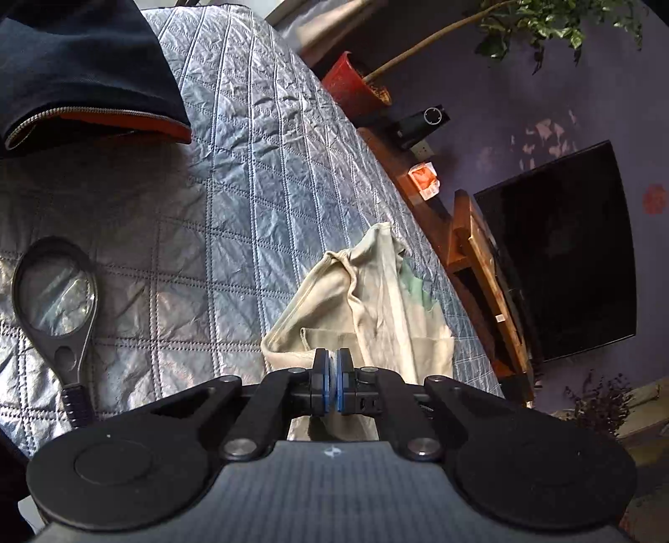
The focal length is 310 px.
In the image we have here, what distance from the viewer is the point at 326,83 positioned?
31.23 inches

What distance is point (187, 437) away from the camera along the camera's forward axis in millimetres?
61

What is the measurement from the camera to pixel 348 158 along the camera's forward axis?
1.688ft

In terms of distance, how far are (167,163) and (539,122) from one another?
130.8 centimetres

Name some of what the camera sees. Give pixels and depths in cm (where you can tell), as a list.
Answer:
- red plant pot [351, 82]: 76.2 cm
- television [560, 259]: 95.6 cm
- quilted silver-blue bed cover [234, 176]: 30.7 cm
- wooden shelf [485, 267]: 102.3 cm
- cream-coloured garment [368, 301]
- magnifying glass [54, 293]

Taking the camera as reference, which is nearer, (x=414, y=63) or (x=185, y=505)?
(x=185, y=505)

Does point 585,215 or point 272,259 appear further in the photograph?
point 585,215

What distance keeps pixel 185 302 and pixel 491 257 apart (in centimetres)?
121.1

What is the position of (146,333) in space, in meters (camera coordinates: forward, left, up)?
(0.197, 0.134, -0.035)

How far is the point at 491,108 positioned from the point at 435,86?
0.24 meters

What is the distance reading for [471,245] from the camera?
3.159 feet

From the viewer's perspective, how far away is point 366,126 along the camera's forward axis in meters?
0.98

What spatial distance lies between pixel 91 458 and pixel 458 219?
116.7 centimetres

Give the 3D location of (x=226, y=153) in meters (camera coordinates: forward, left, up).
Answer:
(0.306, 0.114, 0.143)

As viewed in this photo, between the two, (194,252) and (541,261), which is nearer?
(194,252)

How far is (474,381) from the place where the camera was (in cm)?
66.3

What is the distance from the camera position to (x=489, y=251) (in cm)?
117.8

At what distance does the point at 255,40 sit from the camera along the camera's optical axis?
1.385 feet
